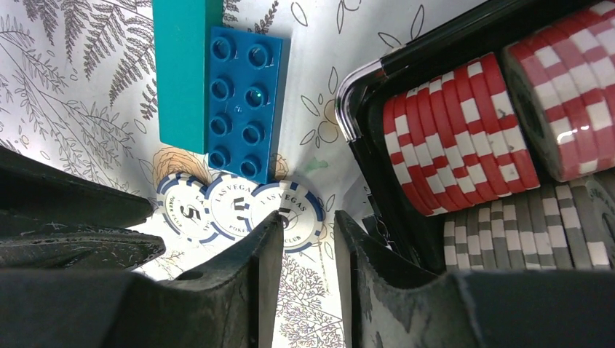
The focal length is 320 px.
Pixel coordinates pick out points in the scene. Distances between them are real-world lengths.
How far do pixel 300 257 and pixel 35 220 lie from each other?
117 mm

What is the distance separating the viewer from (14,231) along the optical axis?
0.382 feet

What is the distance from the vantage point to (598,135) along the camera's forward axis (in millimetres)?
67

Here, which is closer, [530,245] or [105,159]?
[530,245]

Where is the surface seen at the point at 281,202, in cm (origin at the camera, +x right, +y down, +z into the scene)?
(-1.3, 1.4, 15.3)

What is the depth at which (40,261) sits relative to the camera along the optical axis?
134 mm

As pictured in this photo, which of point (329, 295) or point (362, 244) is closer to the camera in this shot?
point (362, 244)

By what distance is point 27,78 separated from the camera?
0.605 feet

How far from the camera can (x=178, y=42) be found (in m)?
0.13

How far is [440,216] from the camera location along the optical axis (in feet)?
0.33

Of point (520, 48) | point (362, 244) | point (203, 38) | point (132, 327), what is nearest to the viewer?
point (132, 327)

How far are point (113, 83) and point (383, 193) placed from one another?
0.15 meters

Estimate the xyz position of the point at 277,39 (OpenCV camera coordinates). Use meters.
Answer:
(-0.011, -0.051, 0.120)

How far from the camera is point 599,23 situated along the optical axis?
66 millimetres

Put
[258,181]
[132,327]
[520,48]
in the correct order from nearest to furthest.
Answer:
[132,327] → [520,48] → [258,181]

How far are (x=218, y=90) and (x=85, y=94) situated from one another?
0.09 m

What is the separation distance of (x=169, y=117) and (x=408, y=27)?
0.11 meters

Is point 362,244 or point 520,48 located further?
point 362,244

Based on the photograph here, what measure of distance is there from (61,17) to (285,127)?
130 mm

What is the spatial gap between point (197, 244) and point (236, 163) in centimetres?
7.4

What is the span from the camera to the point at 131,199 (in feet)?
0.58

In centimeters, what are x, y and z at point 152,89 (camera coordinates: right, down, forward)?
(-7.8, -4.3, 15.9)

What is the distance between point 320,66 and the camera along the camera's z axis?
128 millimetres
